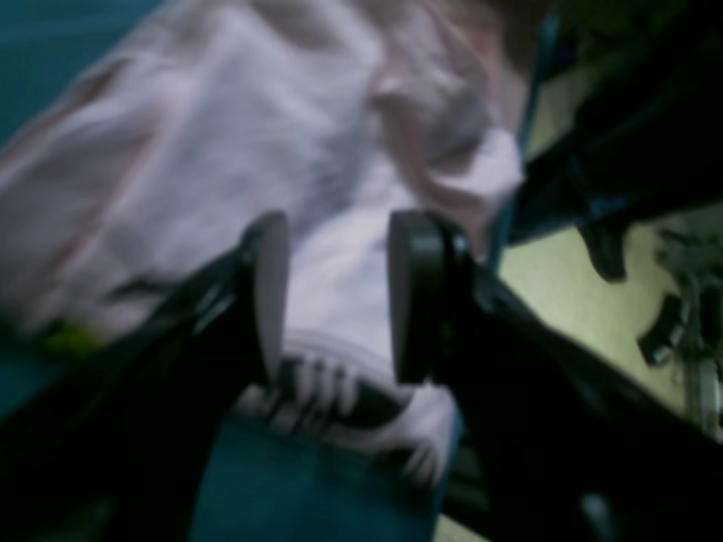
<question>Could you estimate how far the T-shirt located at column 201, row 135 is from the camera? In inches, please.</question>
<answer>Roughly 7.3 inches.</answer>
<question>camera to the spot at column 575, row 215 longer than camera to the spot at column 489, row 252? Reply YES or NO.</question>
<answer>YES</answer>
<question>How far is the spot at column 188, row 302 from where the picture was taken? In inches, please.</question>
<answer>About 3.1 inches from the camera.</answer>
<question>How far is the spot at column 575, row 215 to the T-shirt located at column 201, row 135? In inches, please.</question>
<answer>Close to 40.3 inches.</answer>
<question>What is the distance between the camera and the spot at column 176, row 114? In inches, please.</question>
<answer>I'd say 7.1 inches.</answer>
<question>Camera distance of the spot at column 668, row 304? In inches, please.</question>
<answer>Somewhere near 70.4 inches.</answer>
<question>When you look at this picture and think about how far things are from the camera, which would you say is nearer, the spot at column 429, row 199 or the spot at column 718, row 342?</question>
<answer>That's the spot at column 429, row 199.</answer>
